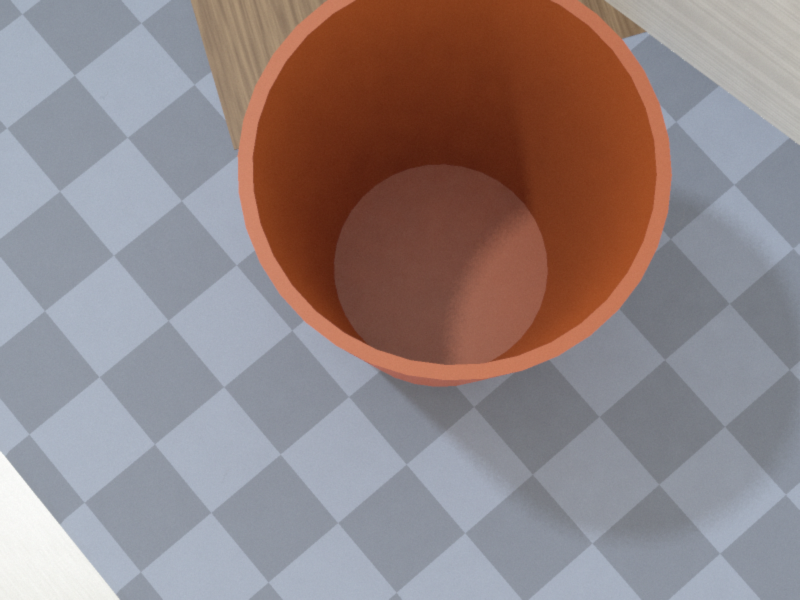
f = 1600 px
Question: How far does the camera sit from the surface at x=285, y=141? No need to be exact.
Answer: 344mm

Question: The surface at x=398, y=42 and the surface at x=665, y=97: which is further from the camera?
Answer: The surface at x=665, y=97

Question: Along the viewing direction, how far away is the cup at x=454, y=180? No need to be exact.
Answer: 416mm

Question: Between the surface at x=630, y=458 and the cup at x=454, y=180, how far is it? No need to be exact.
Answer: 85mm

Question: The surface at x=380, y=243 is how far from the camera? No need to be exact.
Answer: 412mm

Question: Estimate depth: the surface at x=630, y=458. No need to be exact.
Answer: 406mm

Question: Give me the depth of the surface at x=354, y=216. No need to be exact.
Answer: 414mm

